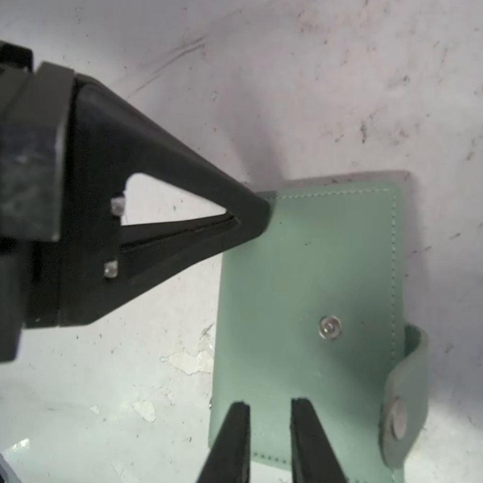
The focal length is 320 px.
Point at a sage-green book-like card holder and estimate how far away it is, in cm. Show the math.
Location: (321, 267)
Opposite edges: (216, 326), (424, 341)
Span in pixels = sqrt((424 - 216)^2 + (341 - 326)^2) = 209 px
True span ≈ 8.3 cm
Distance from the camera = focal length * true span / span in pixels = 320 * 8.3 / 209 = 12.7 cm
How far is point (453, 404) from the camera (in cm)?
11.7
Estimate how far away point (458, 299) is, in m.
0.115
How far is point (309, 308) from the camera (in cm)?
12.7
